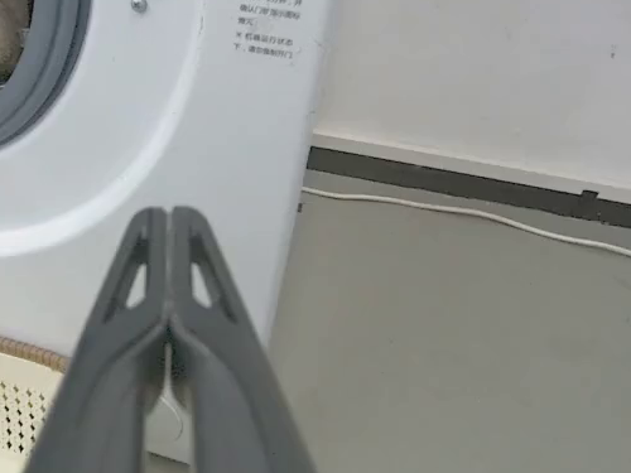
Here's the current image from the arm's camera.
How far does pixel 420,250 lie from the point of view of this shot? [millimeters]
911
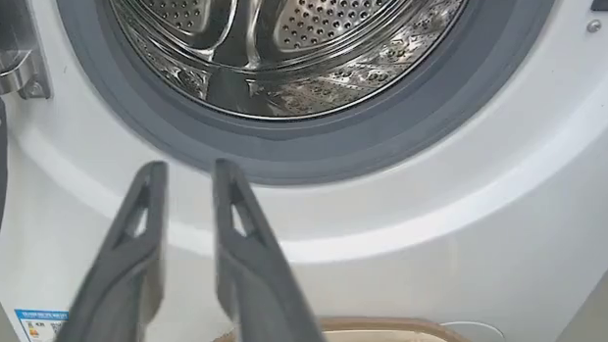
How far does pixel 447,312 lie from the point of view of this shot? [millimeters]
534
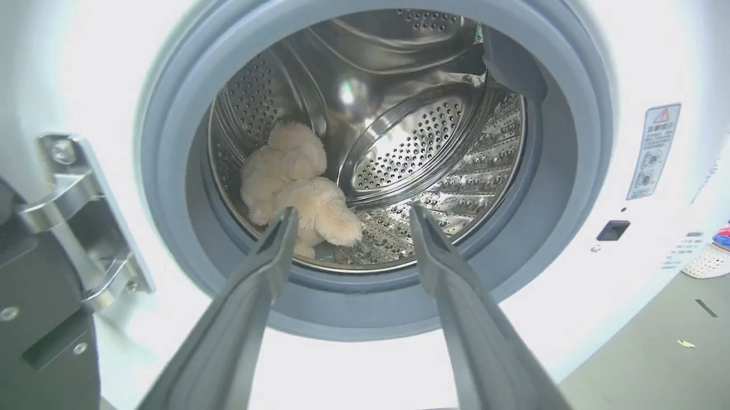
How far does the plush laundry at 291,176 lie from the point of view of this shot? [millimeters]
463
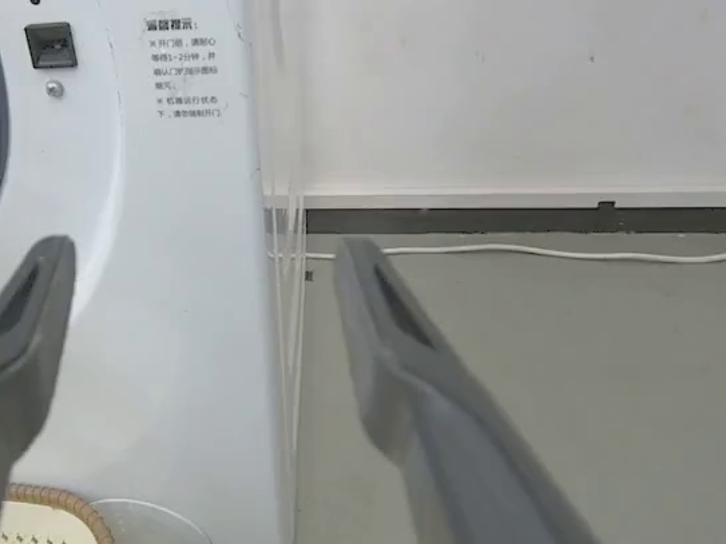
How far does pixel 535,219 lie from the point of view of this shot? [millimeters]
964
